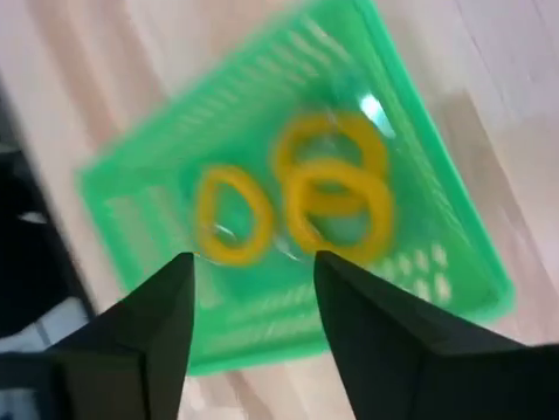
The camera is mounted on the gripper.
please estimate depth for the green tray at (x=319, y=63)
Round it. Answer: 16 cm.
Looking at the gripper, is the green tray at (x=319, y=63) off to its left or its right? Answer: Right.
